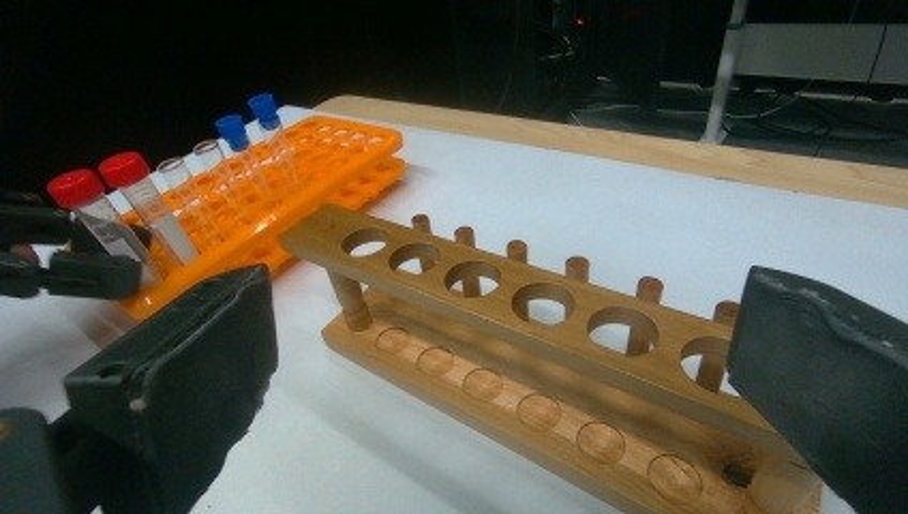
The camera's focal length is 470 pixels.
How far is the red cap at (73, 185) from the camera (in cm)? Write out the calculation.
Real span ≈ 1.8 cm
Endpoints: (67, 172), (82, 203)
Span in the image = sqrt((82 - 67)^2 + (203 - 172)^2) = 34 px
Distance = focal length * real span / span in the image = 470 * 1.8 / 34 = 24.9 cm
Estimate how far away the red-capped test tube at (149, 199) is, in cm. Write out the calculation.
Real span ≈ 7.1 cm
Endpoints: (114, 157), (196, 254)
Span in the image = sqrt((196 - 114)^2 + (254 - 157)^2) = 127 px
Distance = focal length * real span / span in the image = 470 * 7.1 / 127 = 26.3 cm
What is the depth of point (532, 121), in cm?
54.3
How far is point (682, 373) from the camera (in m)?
0.14
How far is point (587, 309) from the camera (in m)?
0.16
